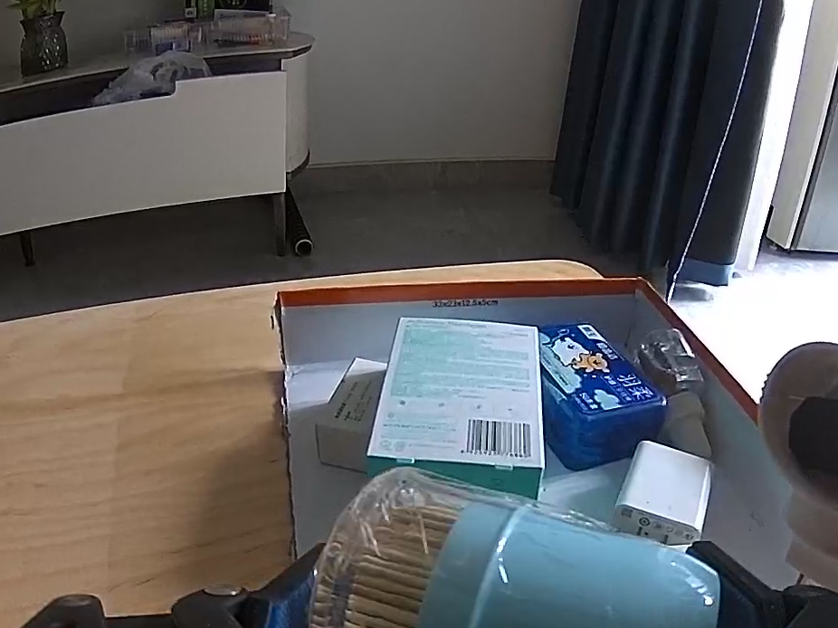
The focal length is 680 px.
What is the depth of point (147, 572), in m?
0.250
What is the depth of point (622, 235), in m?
1.411
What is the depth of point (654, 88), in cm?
122.8
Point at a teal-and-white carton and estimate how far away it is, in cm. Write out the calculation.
Position in the image: (461, 408)
Endpoints: (381, 390), (542, 414)
Apparent size = sqrt((542 - 381)^2 + (414 - 390)^2) = 163 px
Actual size: about 6.7 cm
Distance from the camera = focal length * actual size / apparent size = 680 * 6.7 / 163 = 28.0 cm
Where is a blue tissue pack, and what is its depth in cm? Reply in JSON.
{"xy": [597, 394], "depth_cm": 33.1}
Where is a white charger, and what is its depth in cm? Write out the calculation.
Position in the image: (665, 494)
Endpoints: (622, 481), (707, 508)
Apparent size = sqrt((707 - 622)^2 + (508 - 481)^2) = 89 px
Actual size: about 4.0 cm
Distance from the camera = focal length * actual size / apparent size = 680 * 4.0 / 89 = 30.6 cm
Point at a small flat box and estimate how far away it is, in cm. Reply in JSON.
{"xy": [348, 413], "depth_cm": 30.8}
